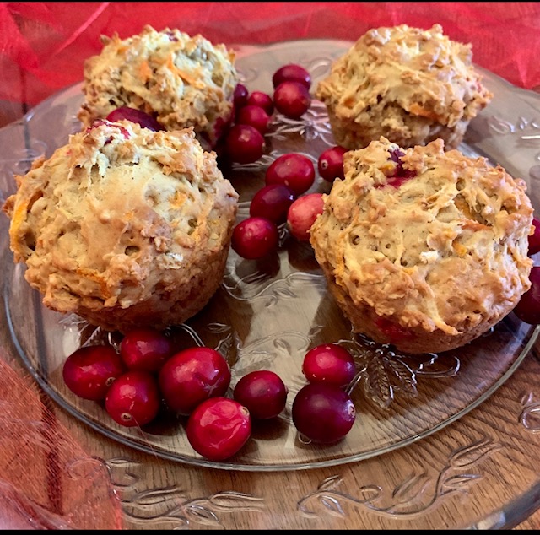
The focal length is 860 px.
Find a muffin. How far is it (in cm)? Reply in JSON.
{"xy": [424, 244], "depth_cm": 26.2}
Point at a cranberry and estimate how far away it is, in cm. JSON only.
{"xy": [193, 378], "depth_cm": 26.6}
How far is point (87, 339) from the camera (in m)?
0.299
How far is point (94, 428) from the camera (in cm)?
27.5
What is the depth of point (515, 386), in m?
0.282
